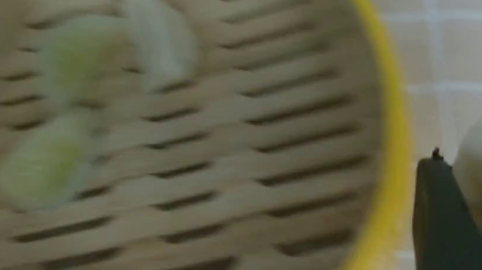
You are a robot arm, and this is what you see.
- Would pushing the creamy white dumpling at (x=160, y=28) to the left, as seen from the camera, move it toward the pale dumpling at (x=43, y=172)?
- yes
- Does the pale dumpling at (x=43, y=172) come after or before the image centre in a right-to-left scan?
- after
